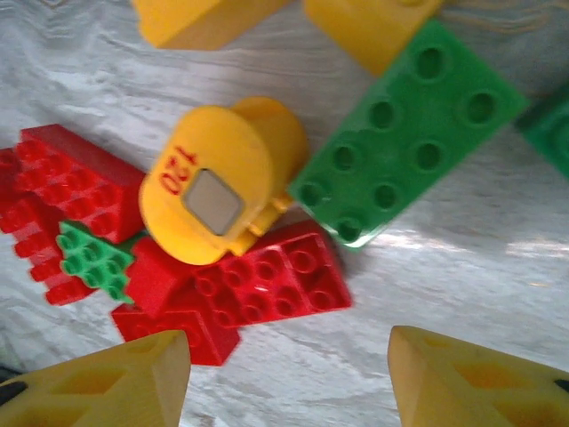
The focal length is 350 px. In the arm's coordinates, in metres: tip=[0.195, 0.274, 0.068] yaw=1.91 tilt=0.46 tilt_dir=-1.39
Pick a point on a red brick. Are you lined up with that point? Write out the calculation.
Red brick: pixel (268, 289)
Going straight down, the gripper lands at: (336, 274)
Error right in the image ≈ -0.026 m
Error up in the image ≈ -0.010 m
Image right, in the arm's axes = (cos(yaw), sin(yaw)) = (cos(1.91), sin(1.91)) = (-0.333, 0.943)
Image up, in the arm's axes = (-sin(yaw), cos(yaw)) = (-0.943, -0.333)
Move = error right × image right + error up × image up = -0.026 × (-0.333, 0.943) + (-0.010) × (-0.943, -0.333) = (0.018, -0.021) m
New position = tip + move = (0.195, 0.274) + (0.018, -0.021) = (0.213, 0.253) m
Distance to move = √(0.018² + (-0.021)²) = 0.028 m
Lined up (within 0.02 m)? 0.028 ≥ 0.02, so no
